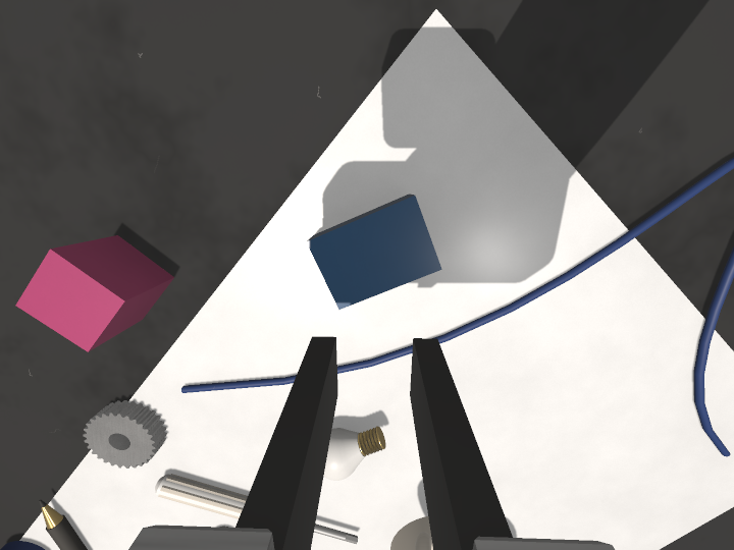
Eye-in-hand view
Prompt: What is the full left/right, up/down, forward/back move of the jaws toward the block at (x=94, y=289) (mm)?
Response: left: 130; up: 12; forward: 37

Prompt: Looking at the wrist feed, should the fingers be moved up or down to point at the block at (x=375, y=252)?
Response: up

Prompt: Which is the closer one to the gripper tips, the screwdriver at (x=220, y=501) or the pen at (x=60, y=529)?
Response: screwdriver

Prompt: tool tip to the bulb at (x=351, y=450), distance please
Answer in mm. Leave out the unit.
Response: 111

